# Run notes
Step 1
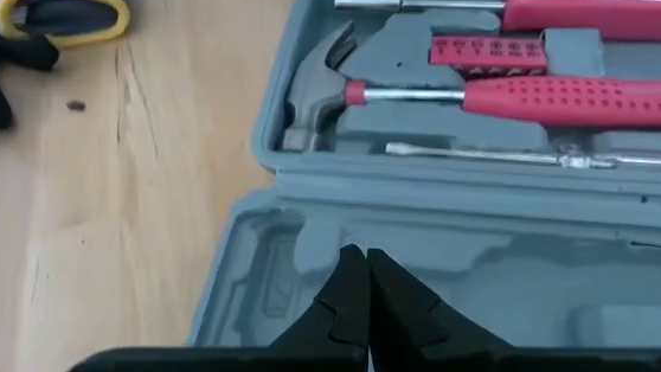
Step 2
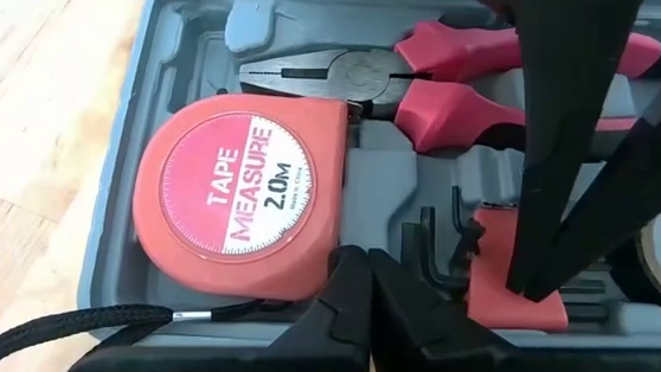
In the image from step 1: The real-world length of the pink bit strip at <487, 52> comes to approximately 0.05 meters.
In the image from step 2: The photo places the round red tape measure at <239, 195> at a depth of 0.11 meters.
